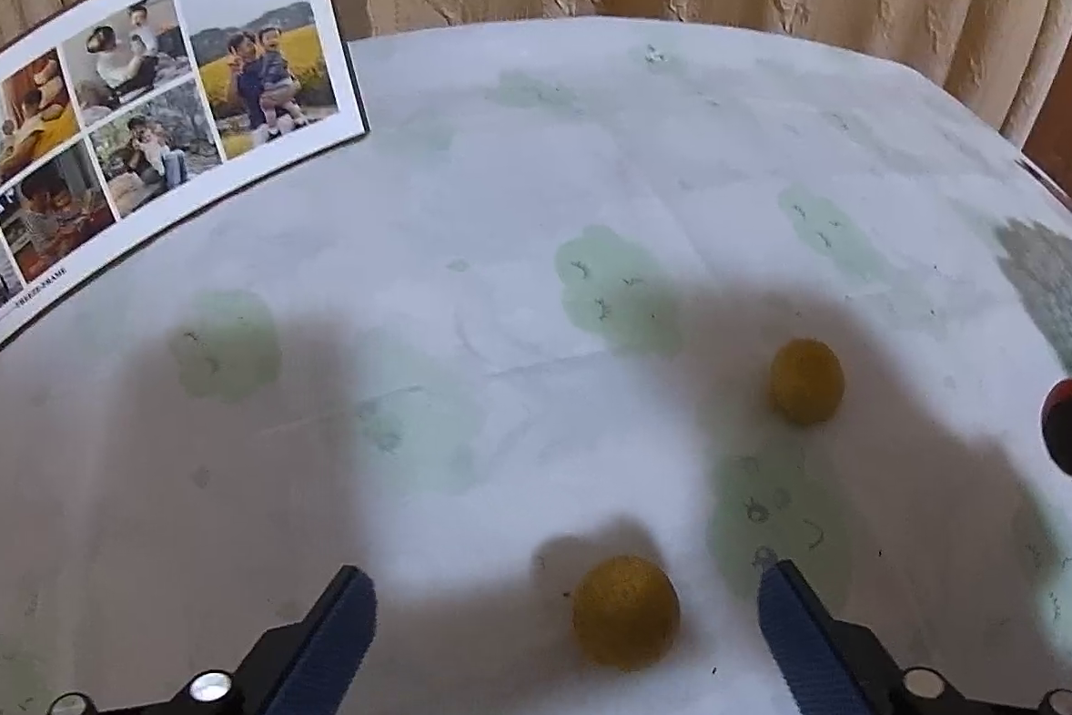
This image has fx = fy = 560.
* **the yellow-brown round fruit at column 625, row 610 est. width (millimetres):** 25
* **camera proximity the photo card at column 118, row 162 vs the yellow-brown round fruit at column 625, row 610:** yellow-brown round fruit
